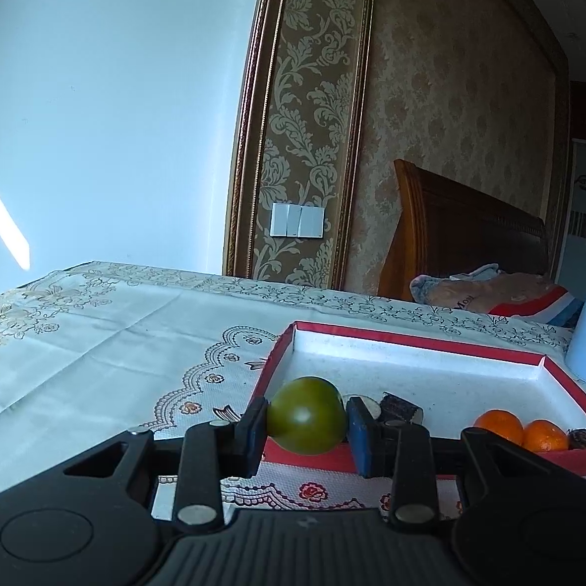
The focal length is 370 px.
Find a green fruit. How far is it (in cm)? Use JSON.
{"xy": [306, 417], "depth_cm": 13.4}
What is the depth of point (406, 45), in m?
1.108
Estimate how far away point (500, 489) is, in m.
0.062
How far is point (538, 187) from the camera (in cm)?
222.0
